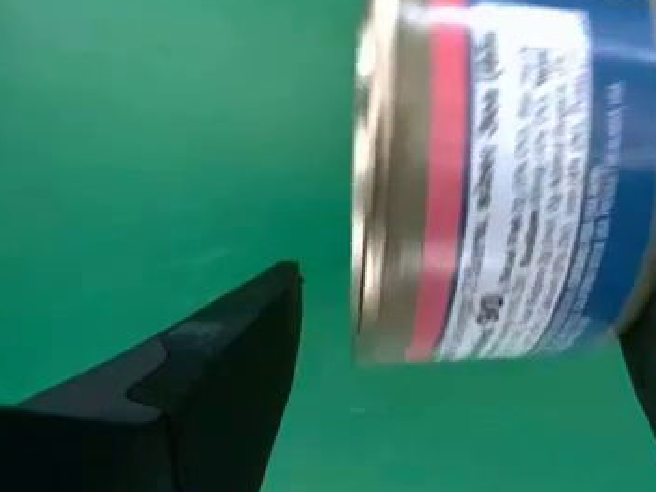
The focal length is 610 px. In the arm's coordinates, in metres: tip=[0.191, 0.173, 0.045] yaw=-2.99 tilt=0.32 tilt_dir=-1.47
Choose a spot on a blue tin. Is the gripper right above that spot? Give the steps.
Blue tin: pixel (519, 136)
Spot straight below the gripper: (441, 285)
Offset right in the picture ≈ 0.006 m
Offset up in the picture ≈ 0.025 m
Picture right, in the arm's axes = (cos(yaw), sin(yaw)) = (cos(-2.99), sin(-2.99)) = (-0.989, -0.151)
Picture up, in the arm's axes = (-sin(yaw), cos(yaw)) = (0.151, -0.989)
Move = offset right × picture right + offset up × picture up = 0.006 × (-0.989, -0.151) + 0.025 × (0.151, -0.989) = (-0.002, -0.026) m
New position = tip + move = (0.191, 0.173) + (-0.002, -0.026) = (0.189, 0.147) m
Distance to move = √((-0.002)² + (-0.026)²) = 0.026 m
Lined up (within 0.02 m)? 0.026 ≥ 0.02, so no
